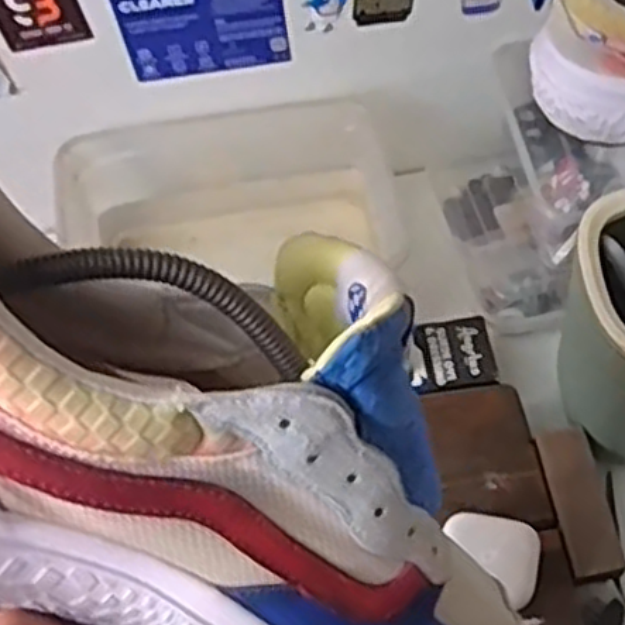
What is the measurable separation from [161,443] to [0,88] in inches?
17.24

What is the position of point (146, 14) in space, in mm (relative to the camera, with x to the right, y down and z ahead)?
(-96, -178, 591)

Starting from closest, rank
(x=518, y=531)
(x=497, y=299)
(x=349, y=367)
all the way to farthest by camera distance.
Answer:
(x=349, y=367)
(x=518, y=531)
(x=497, y=299)

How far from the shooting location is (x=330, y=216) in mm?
685

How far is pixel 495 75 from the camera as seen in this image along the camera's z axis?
2.132 feet

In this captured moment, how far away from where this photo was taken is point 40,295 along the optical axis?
262 mm

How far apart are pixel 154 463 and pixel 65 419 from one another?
0.028 meters

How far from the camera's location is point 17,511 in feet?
0.828

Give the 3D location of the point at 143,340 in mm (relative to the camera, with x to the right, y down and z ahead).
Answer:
(-51, 10, 291)

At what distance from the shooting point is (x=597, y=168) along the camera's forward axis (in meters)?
0.608

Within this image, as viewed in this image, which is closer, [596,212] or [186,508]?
[186,508]

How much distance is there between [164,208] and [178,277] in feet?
1.402

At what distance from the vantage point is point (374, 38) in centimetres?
62.5

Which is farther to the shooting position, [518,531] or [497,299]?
[497,299]

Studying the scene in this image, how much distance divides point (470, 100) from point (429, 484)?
0.430 metres

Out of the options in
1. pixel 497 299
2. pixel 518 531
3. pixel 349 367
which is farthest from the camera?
pixel 497 299

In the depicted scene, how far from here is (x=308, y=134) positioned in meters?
0.656

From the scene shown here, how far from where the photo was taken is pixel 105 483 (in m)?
0.253

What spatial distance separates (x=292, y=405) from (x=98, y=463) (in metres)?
0.054

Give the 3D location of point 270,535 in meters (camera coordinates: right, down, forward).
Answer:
(-0.012, 0.066, 0.265)

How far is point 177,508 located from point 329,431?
48 millimetres

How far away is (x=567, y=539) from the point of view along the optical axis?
497mm

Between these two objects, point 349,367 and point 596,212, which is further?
point 596,212
